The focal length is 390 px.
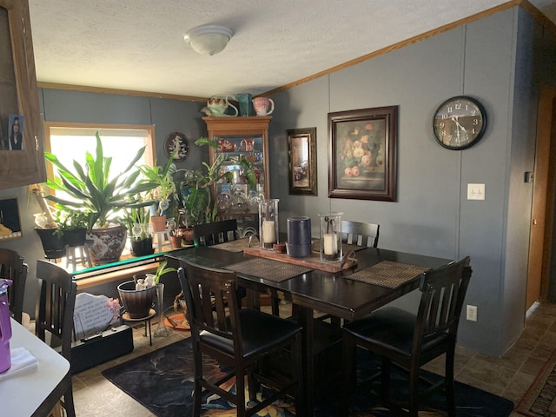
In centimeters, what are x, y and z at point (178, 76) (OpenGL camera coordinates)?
(-85, 113, -335)

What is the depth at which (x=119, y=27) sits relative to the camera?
7.38ft

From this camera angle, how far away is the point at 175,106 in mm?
3973

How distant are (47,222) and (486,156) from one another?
10.7ft

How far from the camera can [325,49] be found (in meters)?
3.05

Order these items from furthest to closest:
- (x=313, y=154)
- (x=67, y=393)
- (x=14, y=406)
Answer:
(x=313, y=154)
(x=67, y=393)
(x=14, y=406)

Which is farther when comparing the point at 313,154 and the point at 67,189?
the point at 313,154

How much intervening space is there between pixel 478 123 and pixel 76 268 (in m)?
3.10

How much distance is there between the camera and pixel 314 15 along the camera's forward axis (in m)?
2.40

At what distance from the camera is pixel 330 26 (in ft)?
8.56

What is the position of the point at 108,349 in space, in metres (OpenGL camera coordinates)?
(-1.25, -1.04, -2.87)

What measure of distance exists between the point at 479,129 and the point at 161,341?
2.91 meters

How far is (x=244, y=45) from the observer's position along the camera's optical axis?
279cm

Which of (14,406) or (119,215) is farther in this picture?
(119,215)

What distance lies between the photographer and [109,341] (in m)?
2.87

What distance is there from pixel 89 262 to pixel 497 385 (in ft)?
9.81

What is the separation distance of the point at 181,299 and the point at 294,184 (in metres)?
1.61

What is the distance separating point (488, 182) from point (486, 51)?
90 cm

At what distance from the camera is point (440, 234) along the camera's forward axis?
3059mm

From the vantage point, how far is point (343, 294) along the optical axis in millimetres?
1797

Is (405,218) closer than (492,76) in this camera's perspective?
No

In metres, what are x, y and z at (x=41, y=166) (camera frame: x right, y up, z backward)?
(-0.74, 0.13, -1.22)

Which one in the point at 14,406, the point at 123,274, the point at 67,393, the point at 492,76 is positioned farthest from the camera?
the point at 123,274
